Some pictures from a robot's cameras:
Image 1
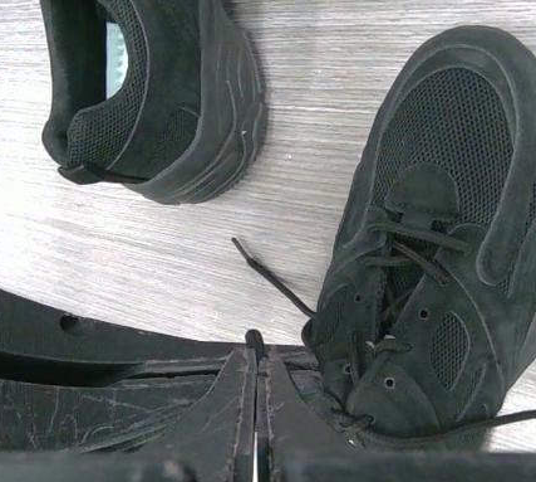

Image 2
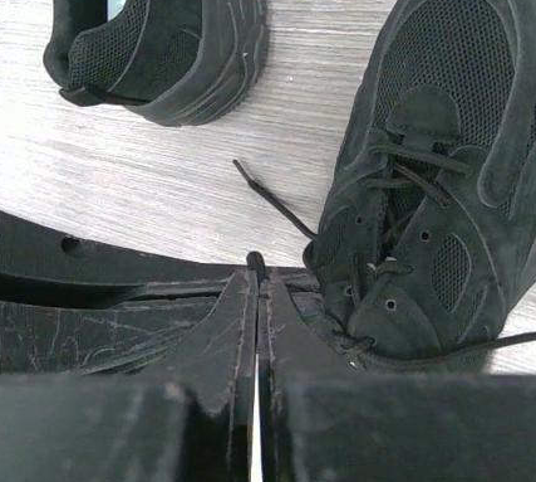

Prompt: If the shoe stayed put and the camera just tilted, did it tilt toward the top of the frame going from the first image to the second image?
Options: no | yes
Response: no

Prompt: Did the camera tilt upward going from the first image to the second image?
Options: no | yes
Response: no

